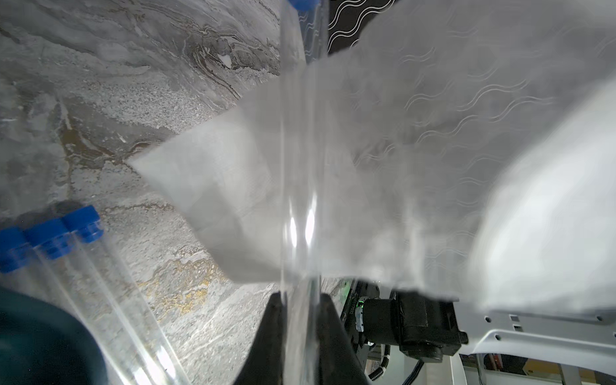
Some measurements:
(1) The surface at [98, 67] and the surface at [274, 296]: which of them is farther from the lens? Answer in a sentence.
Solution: When the surface at [98, 67] and the surface at [274, 296] are compared by camera distance, the farther is the surface at [98, 67].
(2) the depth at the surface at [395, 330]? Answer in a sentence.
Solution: The surface at [395, 330] sits 34.6 centimeters from the camera.
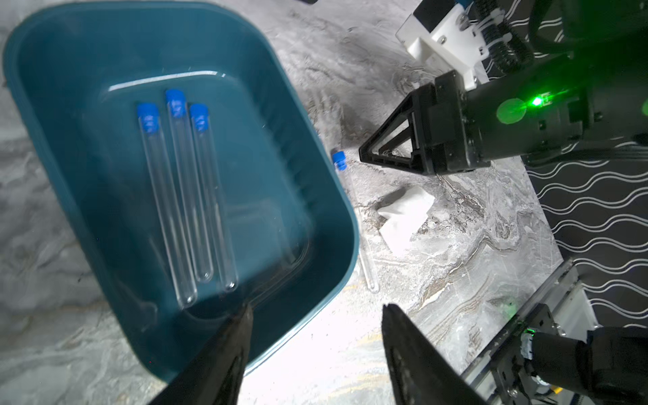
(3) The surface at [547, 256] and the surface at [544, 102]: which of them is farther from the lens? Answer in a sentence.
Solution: When the surface at [547, 256] and the surface at [544, 102] are compared by camera distance, the farther is the surface at [547, 256].
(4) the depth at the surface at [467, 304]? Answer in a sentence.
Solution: The surface at [467, 304] sits 32.8 centimeters from the camera.
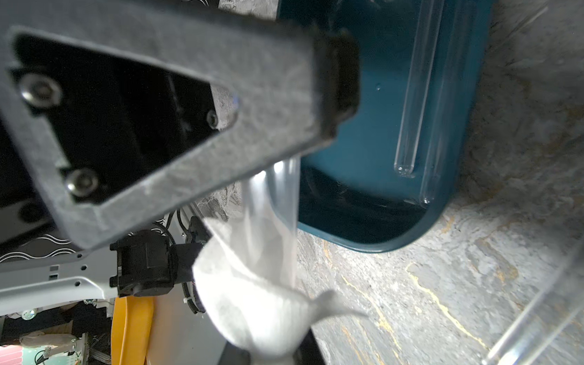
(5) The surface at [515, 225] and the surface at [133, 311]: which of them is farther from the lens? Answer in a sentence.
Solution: When the surface at [515, 225] and the surface at [133, 311] are compared by camera distance, the farther is the surface at [133, 311].
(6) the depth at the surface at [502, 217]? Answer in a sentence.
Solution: The surface at [502, 217] sits 15.5 centimeters from the camera.
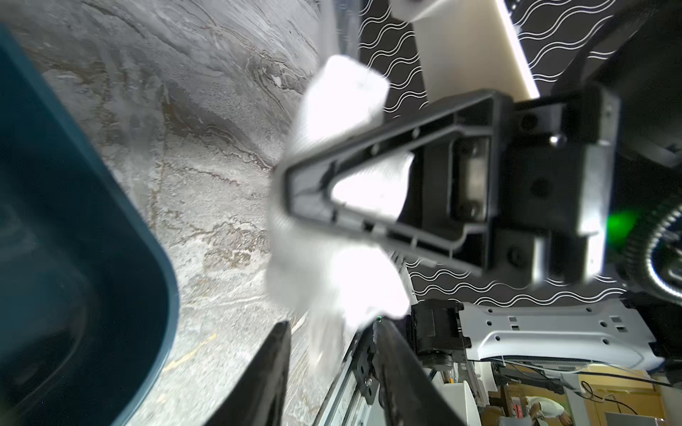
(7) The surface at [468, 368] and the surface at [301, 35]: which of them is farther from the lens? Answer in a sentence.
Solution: When the surface at [468, 368] and the surface at [301, 35] are compared by camera distance, the farther is the surface at [301, 35].
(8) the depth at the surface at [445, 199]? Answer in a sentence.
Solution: The surface at [445, 199] sits 10.4 centimeters from the camera.
